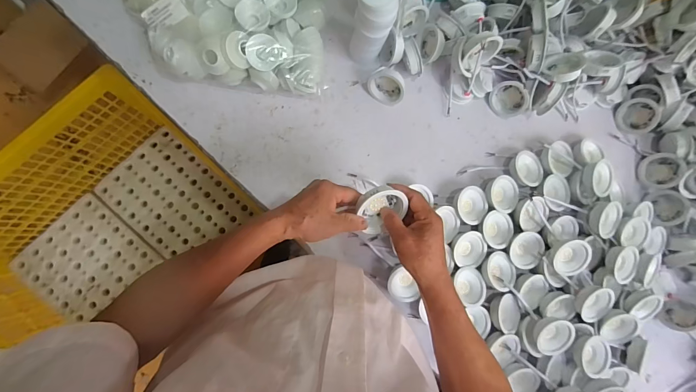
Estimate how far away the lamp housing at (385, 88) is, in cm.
61.8
